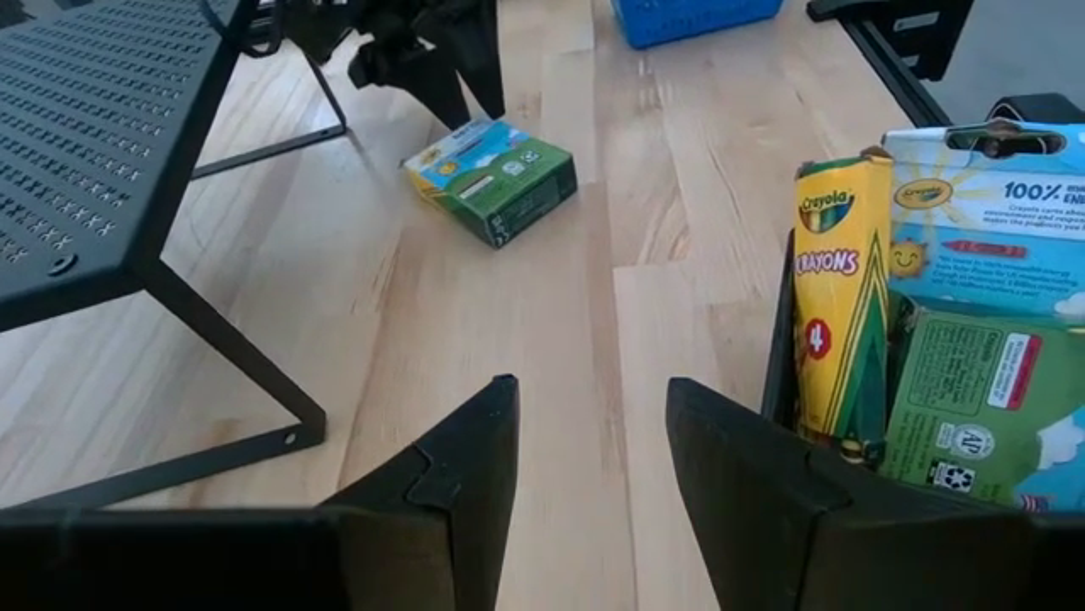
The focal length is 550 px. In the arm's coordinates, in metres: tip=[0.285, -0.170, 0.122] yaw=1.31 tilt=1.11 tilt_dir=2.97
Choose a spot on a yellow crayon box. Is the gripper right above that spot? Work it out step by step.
Yellow crayon box: pixel (845, 185)
Where the gripper would land: (643, 601)
Gap right in the picture ≈ 0.089 m
Gap up in the picture ≈ 0.099 m
Picture right, in the arm's axes = (cos(yaw), sin(yaw)) = (cos(1.31), sin(1.31)) = (0.258, 0.966)
Picture up, in the arm's axes = (-sin(yaw), cos(yaw)) = (-0.966, 0.258)
Move = gap right × picture right + gap up × picture up = 0.089 × (0.258, 0.966) + 0.099 × (-0.966, 0.258) = (-0.073, 0.112) m
New position = tip + move = (0.285, -0.170) + (-0.073, 0.112) = (0.212, -0.058) m
Length of the move = √((-0.073)² + 0.112²) = 0.134 m
Lined up (within 0.02 m)? 0.134 ≥ 0.02, so no
